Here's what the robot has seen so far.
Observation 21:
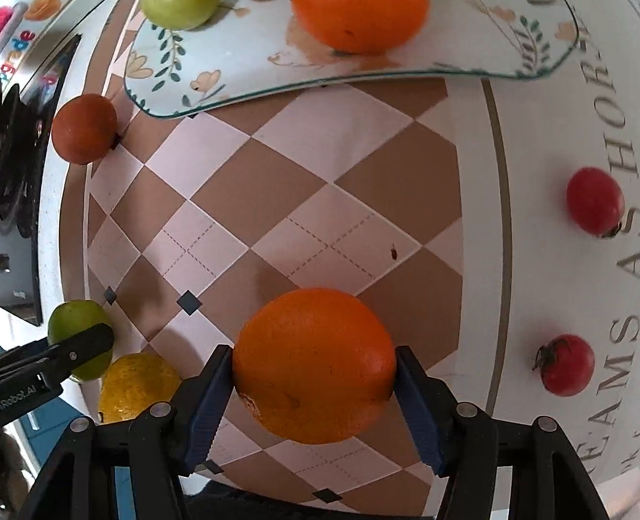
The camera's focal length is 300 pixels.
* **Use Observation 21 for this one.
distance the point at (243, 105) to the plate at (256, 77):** 0.8 in
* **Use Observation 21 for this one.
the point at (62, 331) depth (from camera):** 5.6 in
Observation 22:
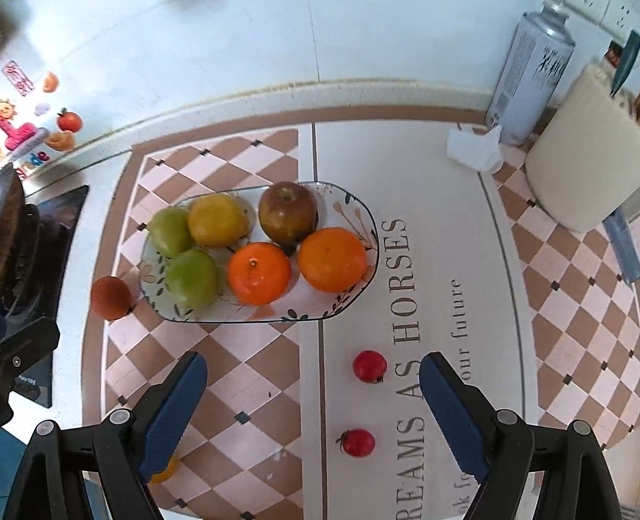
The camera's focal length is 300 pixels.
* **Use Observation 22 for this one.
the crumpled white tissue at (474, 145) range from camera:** 14.4 in
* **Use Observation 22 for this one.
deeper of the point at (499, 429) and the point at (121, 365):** the point at (121, 365)
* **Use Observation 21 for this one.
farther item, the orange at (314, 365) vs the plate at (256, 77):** the plate
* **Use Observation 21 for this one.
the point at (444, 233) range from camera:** 4.9 in
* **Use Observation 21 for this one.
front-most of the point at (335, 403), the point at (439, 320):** the point at (335, 403)
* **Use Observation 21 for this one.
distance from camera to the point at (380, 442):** 5.3 in
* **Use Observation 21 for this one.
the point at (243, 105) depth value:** 5.8 in
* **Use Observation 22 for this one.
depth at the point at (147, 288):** 12.1 in
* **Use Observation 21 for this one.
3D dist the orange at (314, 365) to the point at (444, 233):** 3.2 in
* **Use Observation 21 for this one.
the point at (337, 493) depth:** 5.5 in
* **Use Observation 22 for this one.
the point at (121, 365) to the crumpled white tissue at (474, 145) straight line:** 22.4 in
